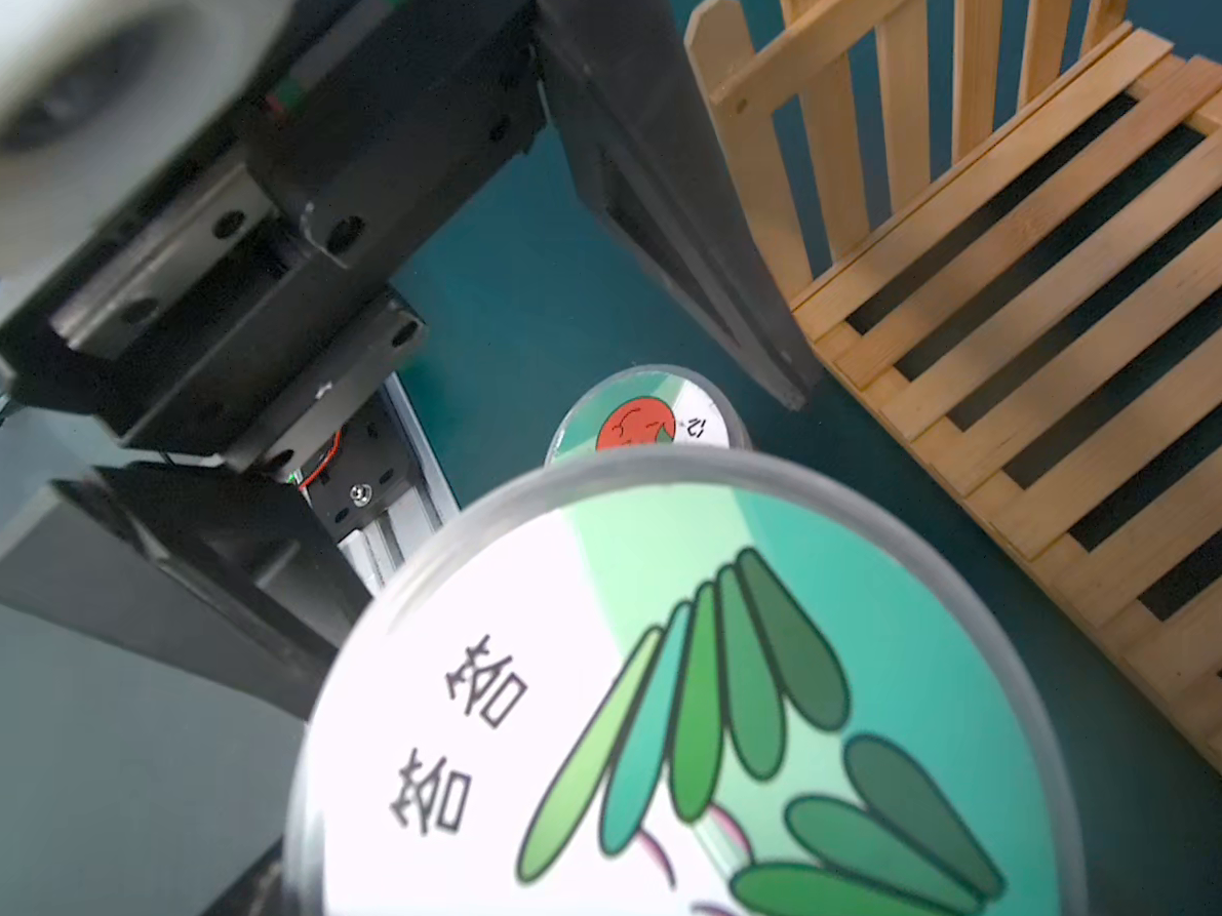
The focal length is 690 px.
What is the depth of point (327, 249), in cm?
12.8
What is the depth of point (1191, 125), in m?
0.31
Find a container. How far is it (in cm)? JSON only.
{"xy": [687, 843], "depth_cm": 7.3}
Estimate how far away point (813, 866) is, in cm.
7.2
